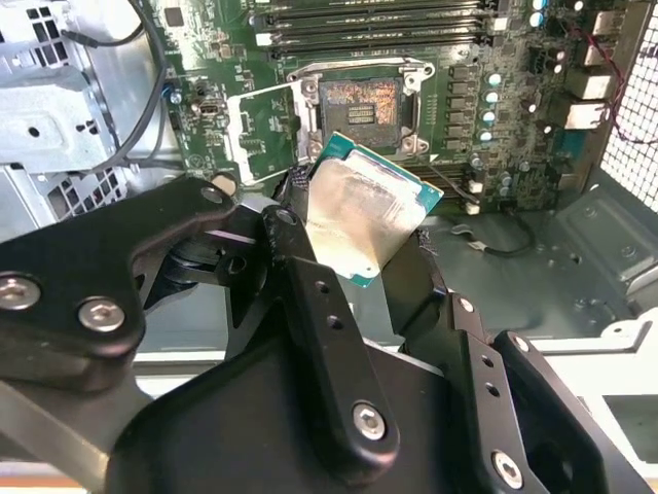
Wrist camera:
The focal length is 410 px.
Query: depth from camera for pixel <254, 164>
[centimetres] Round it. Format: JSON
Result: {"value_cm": 33}
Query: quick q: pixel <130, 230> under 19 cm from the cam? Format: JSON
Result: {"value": true}
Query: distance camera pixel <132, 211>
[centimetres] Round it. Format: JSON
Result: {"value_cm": 8}
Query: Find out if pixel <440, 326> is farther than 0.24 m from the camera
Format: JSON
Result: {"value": false}
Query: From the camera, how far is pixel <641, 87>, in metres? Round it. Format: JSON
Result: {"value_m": 0.24}
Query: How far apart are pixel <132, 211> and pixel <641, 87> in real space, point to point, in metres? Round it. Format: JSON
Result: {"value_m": 0.29}
